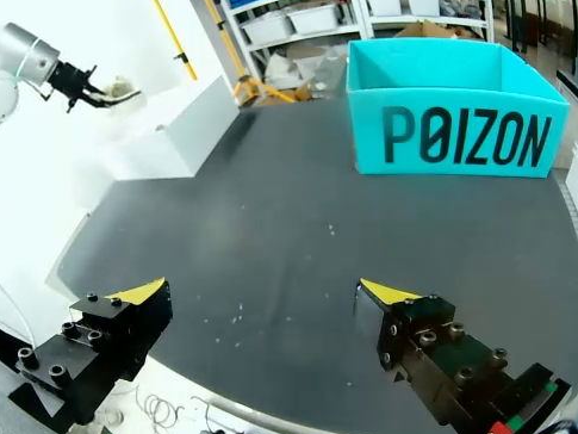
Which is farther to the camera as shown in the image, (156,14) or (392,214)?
(156,14)

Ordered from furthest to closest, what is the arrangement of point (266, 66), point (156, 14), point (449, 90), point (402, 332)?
point (266, 66), point (156, 14), point (449, 90), point (402, 332)

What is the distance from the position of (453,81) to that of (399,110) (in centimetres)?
32.3

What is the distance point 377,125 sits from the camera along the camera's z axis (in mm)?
335

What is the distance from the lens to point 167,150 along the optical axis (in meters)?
0.509

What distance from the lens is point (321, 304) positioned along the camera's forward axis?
0.990 feet

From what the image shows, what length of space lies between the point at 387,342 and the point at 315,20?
227.5 cm

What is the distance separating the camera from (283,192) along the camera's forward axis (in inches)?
17.56

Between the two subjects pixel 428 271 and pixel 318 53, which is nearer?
pixel 428 271

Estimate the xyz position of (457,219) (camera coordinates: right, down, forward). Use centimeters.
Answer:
(24.7, 0.9, 31.0)

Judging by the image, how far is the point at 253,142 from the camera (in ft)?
1.906

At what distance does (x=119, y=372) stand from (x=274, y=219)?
0.358 m

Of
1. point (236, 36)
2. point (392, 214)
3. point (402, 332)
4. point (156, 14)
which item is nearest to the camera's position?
point (402, 332)

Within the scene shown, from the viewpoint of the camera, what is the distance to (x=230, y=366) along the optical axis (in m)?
0.274

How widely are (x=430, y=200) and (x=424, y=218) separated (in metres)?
0.036

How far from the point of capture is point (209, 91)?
0.576 m

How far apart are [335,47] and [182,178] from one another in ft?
7.147

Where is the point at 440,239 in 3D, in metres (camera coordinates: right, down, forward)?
(0.210, 0.034, 0.303)

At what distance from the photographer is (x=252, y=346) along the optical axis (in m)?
0.288

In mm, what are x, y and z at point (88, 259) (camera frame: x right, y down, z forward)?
(-506, 122, 491)

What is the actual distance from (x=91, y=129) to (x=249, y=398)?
1.677 metres

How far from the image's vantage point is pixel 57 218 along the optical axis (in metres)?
1.027
